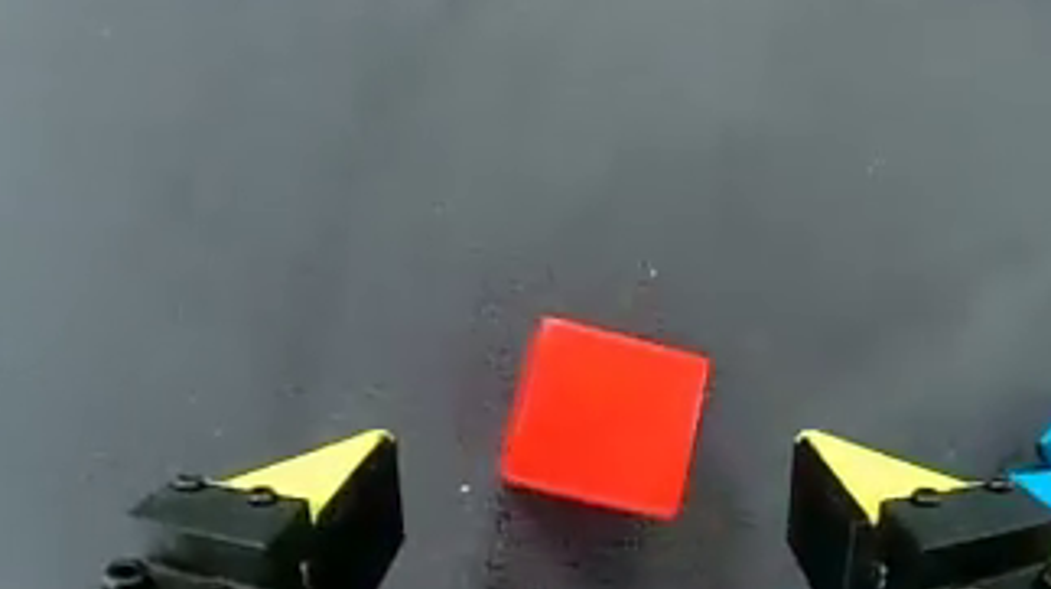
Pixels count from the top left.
Q1. The loose red cube @ [606, 421] — depth (inches)?
A1. Around 4.3 inches.

Q2. Set the gripper width for the loose red cube @ [606, 421]: how wide is it (inches)?
A2. Around 1.2 inches.

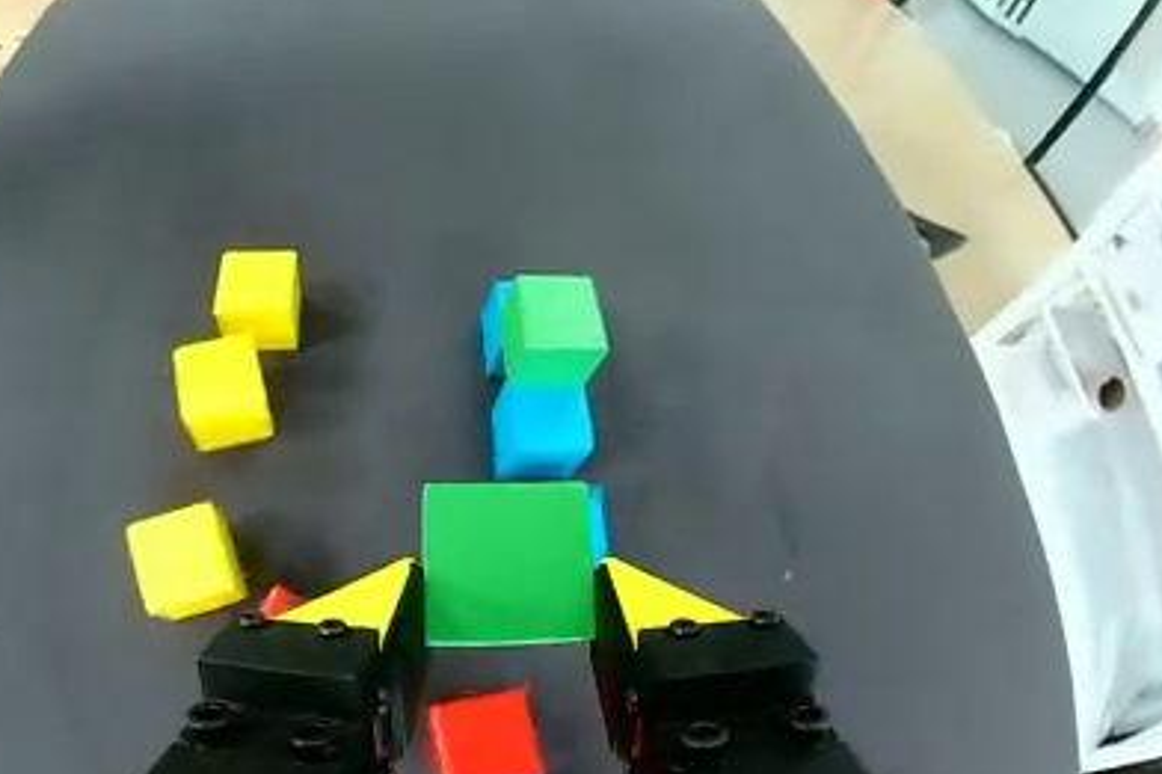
Q3. The green cube @ [508, 559] — depth (inches)?
A3. Around 4.3 inches.

Q4. Set the gripper width for the green cube @ [508, 559]: how wide is it (inches)?
A4. Around 1.3 inches.

